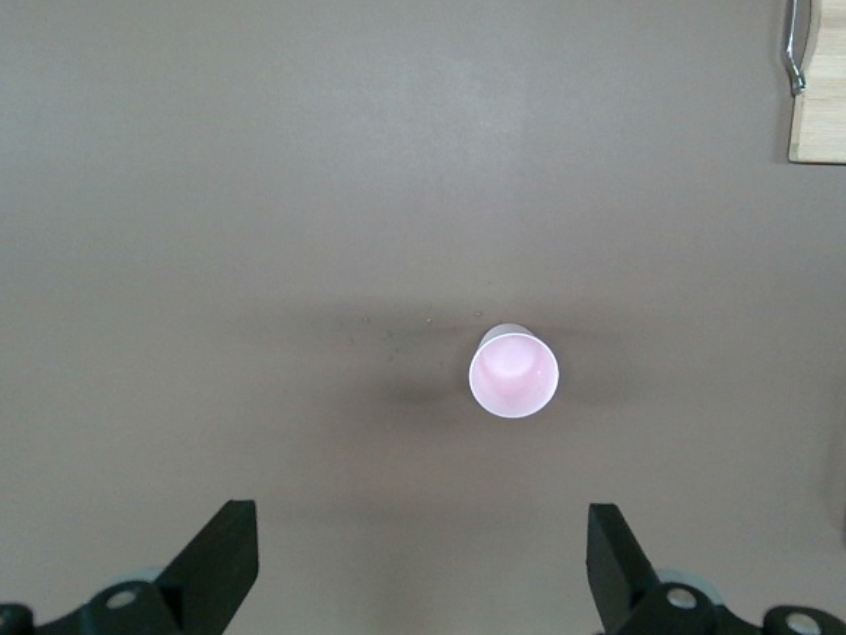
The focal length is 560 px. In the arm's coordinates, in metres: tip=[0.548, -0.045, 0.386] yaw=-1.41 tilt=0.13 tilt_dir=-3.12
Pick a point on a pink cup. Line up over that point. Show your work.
Pink cup: pixel (512, 368)
Going straight down, the gripper lands at: (457, 280)
Error right in the image ≈ 0.054 m
Error up in the image ≈ -0.088 m
Image right, in the arm's axes = (cos(yaw), sin(yaw)) = (cos(-1.41), sin(-1.41)) = (0.160, -0.987)
Image up, in the arm's axes = (-sin(yaw), cos(yaw)) = (0.987, 0.160)
Move = error right × image right + error up × image up = 0.054 × (0.160, -0.987) + (-0.088) × (0.987, 0.160) = (-0.078, -0.067) m
Target = tip + move = (0.548, -0.045) + (-0.078, -0.067) = (0.470, -0.112) m
Length of the move = √((-0.078)² + (-0.067)²) = 0.103 m
Already lined up (within 0.02 m)? 0.103 ≥ 0.02, so no
